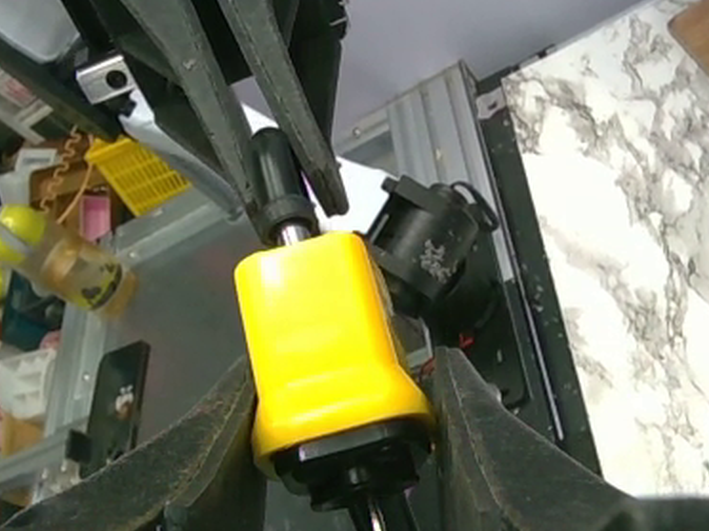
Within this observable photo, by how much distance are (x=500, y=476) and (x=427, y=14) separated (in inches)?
27.98

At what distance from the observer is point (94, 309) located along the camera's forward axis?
896 mm

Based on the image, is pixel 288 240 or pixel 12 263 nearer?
pixel 288 240

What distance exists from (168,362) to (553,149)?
0.455 m

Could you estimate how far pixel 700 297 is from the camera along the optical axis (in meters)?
0.517

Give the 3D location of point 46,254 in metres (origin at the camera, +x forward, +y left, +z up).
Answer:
(0.827, 0.335, 0.012)

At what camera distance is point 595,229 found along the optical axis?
0.594 metres

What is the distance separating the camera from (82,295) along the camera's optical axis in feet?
2.873

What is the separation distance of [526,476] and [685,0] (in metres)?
0.690

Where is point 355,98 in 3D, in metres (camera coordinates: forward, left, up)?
(0.820, -0.002, 0.183)

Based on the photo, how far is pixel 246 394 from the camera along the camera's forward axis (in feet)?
0.390

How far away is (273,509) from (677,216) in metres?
0.407

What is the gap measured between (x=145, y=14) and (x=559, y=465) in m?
0.121

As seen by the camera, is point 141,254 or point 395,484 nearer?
point 395,484

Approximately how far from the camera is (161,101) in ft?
0.659

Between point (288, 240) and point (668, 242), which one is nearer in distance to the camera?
point (288, 240)

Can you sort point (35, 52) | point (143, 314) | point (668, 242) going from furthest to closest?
point (143, 314)
point (668, 242)
point (35, 52)

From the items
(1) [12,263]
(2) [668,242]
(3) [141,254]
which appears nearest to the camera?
(2) [668,242]

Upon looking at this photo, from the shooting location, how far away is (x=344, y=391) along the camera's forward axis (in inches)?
4.40

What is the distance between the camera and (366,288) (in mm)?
122

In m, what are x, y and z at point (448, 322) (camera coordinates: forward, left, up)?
(0.591, -0.075, -0.045)

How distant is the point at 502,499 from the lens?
7.4cm

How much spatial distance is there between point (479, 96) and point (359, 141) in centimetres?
14.4
